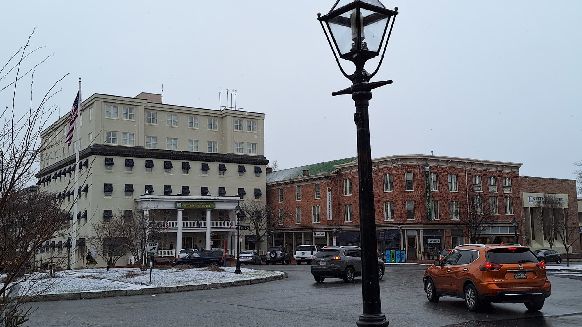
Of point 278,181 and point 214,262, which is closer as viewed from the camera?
point 214,262

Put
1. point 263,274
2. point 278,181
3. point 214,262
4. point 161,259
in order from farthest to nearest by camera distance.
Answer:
point 278,181, point 161,259, point 214,262, point 263,274

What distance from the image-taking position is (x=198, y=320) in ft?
42.6

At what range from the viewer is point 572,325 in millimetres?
11734

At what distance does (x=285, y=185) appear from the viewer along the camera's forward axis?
6969 centimetres

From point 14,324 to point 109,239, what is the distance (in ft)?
101

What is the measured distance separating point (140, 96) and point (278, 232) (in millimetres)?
24676

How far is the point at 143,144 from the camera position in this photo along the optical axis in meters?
61.5

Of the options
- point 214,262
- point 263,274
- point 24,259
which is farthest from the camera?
point 214,262

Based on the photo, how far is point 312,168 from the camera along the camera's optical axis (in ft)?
241

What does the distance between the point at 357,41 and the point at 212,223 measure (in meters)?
57.3

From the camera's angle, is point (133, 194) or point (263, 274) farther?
point (133, 194)

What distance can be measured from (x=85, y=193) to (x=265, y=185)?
21772mm

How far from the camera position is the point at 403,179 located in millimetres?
55312

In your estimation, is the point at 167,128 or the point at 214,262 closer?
the point at 214,262

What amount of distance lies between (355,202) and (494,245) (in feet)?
153

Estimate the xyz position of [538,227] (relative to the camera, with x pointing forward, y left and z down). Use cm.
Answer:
(6675, -3068, 791)

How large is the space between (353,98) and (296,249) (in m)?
48.3

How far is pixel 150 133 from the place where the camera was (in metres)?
62.7

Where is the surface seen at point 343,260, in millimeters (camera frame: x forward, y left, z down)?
(24672, -2410, 4459)

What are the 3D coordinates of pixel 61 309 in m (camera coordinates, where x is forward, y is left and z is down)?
(15.71, 6.71, 4.28)

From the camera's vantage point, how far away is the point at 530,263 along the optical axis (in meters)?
13.5

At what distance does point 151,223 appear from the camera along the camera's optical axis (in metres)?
36.8
